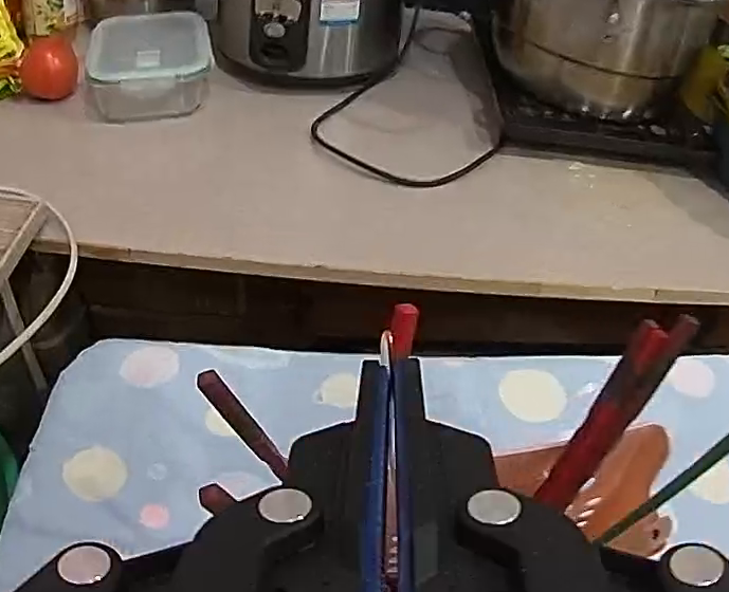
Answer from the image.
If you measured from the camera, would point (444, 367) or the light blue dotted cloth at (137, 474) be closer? The light blue dotted cloth at (137, 474)
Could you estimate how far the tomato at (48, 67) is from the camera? 680 mm
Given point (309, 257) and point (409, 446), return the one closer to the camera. Point (409, 446)
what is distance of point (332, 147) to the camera 661 mm
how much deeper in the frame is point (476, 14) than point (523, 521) 932 mm
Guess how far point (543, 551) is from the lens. 72 mm
